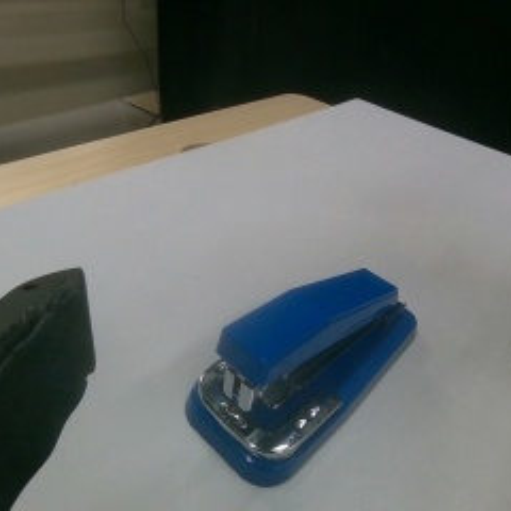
Can you estimate how long the blue stapler near (307,352) is? A rough figure will do.
approx. 11 cm
From where this photo was taken, how far away is the blue stapler near (307,352)? A rough figure will do.
approx. 18 cm
